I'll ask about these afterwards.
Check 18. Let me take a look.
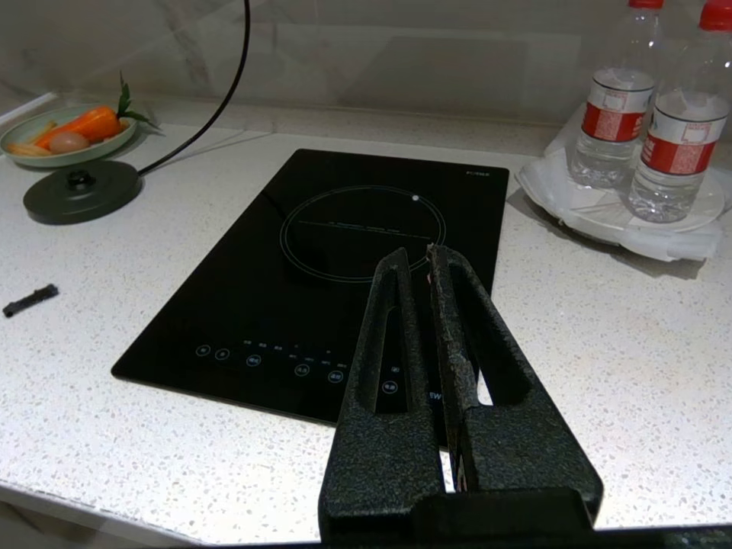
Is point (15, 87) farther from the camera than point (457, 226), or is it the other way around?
Probably point (15, 87).
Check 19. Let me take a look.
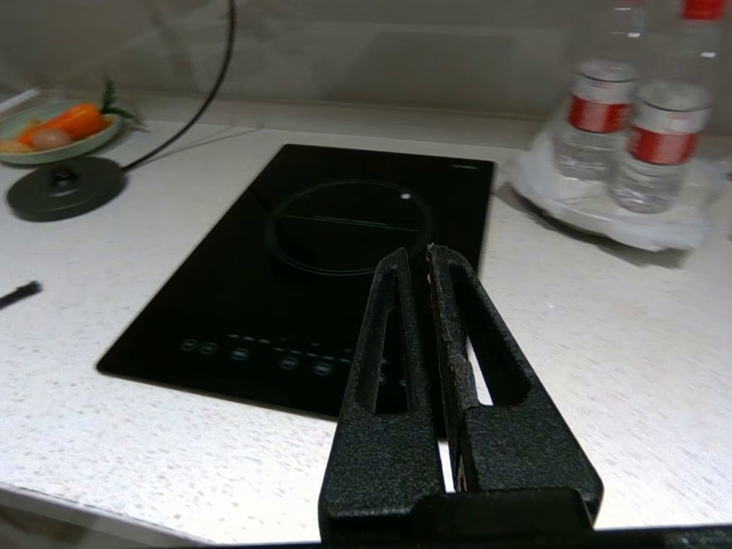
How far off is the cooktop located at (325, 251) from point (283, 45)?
That's roughly 14.3 inches.
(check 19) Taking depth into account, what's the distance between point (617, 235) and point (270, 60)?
About 21.4 inches, straight-line.
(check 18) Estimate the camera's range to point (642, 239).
Roughly 19.2 inches from the viewpoint.
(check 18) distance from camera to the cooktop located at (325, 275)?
Its depth is about 20.3 inches.
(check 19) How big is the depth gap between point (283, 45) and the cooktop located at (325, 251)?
Approximately 7.0 inches.
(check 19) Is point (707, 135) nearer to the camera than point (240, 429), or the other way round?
It's point (240, 429).
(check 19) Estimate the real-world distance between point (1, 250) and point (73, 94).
That's roughly 16.0 inches.
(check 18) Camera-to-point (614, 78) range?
Roughly 20.1 inches.
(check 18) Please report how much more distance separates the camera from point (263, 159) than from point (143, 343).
10.4 inches farther.
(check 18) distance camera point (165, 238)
23.4 inches from the camera.
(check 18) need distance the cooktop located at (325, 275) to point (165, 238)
It comes to 8.5 inches.
